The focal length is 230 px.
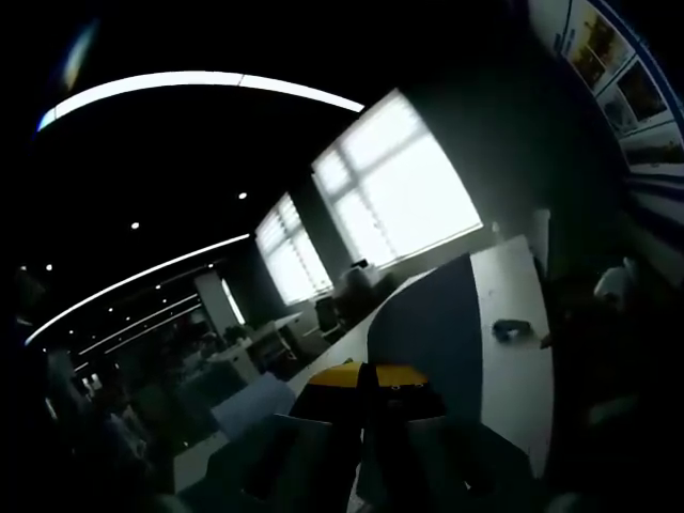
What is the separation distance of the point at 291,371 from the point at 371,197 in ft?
9.41

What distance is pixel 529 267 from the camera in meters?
0.91

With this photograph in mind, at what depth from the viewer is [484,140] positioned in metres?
1.68

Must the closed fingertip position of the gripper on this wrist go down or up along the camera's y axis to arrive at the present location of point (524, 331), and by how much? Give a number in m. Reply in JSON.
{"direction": "down", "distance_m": 0.178}

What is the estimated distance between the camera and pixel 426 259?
2517mm

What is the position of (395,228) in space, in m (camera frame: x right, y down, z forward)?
(0.408, -0.356, 2.647)

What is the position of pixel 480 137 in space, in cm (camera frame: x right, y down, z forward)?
(111.8, -113.6, 169.6)

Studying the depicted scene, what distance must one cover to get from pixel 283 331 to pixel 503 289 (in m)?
3.36

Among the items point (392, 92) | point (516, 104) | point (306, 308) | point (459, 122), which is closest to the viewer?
point (516, 104)

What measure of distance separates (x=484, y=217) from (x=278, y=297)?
181.32 inches

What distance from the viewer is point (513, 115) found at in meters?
1.39

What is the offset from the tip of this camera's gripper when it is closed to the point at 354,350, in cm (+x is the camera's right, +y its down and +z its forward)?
(-3.6, 44.2, 102.8)

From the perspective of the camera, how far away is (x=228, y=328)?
11.312 feet

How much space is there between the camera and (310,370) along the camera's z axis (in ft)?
3.68

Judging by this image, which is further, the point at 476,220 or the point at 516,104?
the point at 476,220

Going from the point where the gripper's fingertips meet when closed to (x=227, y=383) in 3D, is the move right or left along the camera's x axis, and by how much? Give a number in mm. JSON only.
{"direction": "left", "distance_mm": 767}

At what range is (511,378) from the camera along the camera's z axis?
0.41 metres

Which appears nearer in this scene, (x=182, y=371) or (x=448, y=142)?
(x=448, y=142)

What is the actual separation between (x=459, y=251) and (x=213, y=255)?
18.112 feet

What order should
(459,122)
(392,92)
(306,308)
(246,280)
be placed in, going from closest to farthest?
(459,122) → (392,92) → (306,308) → (246,280)

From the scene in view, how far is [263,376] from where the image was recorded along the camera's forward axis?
0.51 metres

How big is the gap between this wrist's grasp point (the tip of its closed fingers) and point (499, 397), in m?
0.50

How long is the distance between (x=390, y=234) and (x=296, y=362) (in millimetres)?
2492

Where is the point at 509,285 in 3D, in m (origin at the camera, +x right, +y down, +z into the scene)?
(0.686, 0.128, 0.888)

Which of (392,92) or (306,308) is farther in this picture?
(306,308)

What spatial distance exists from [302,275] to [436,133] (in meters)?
3.20

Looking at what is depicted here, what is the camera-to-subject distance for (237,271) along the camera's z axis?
585.3 cm
